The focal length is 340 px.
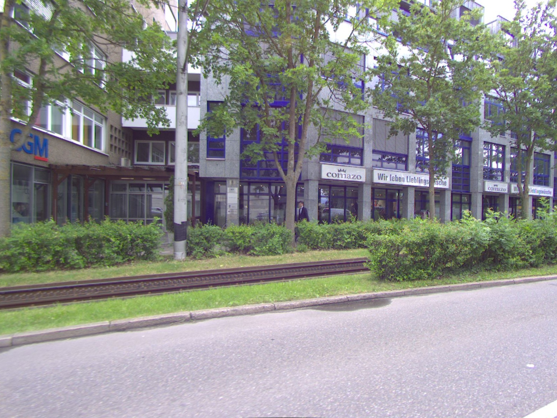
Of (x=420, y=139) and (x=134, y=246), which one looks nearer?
(x=134, y=246)

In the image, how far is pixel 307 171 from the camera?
17510mm

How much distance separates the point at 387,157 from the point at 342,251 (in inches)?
415

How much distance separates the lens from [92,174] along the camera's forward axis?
17.0 meters

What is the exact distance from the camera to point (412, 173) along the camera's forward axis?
2124 centimetres

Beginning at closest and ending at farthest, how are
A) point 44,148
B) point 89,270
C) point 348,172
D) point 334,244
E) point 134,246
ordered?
1. point 89,270
2. point 134,246
3. point 334,244
4. point 44,148
5. point 348,172

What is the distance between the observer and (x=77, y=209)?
665 inches

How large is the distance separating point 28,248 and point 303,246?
757cm

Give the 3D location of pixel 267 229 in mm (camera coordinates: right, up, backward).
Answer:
(-354, -636, -10919)

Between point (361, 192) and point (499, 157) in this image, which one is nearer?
point (361, 192)

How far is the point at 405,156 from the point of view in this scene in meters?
21.3

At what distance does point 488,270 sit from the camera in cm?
847

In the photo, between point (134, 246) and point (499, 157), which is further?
point (499, 157)

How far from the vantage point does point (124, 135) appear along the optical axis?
876 inches

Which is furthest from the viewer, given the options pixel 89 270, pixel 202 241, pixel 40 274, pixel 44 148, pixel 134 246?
pixel 44 148

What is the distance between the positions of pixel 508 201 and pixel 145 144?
33.0 metres

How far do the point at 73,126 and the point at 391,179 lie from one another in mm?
17066

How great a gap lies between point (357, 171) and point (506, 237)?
10.5 meters

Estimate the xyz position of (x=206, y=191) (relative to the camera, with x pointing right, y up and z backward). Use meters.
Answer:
(-4.07, 0.98, -19.70)

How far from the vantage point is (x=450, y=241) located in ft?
26.1

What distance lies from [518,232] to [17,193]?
696 inches

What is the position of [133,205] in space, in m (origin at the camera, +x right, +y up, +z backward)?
(-10.03, 0.24, -23.99)

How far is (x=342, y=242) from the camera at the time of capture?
12615mm
